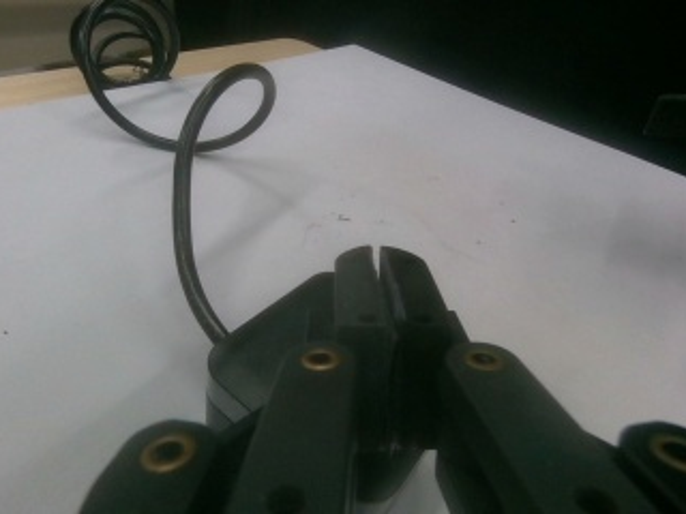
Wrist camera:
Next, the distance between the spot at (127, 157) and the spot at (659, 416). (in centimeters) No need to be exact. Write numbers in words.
thirty-two centimetres
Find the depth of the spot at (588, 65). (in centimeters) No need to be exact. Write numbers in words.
fifty-three centimetres
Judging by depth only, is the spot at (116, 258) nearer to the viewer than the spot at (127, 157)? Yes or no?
yes
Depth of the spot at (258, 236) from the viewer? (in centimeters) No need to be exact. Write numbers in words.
twenty-five centimetres
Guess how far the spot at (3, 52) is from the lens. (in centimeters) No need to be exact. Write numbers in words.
one hundred twenty-four centimetres
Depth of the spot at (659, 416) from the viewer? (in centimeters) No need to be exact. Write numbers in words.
twenty-two centimetres
